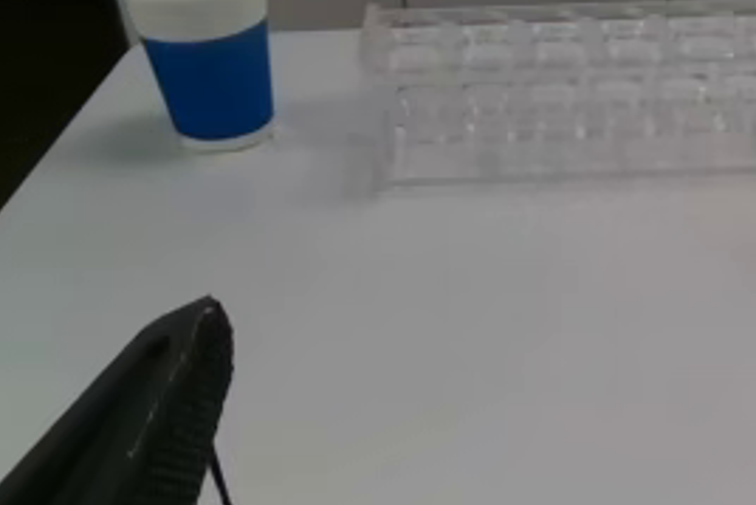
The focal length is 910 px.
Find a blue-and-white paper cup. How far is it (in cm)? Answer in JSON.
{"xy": [204, 29], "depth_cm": 47.9}
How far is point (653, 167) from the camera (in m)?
0.491
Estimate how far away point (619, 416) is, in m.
0.351
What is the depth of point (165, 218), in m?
0.474
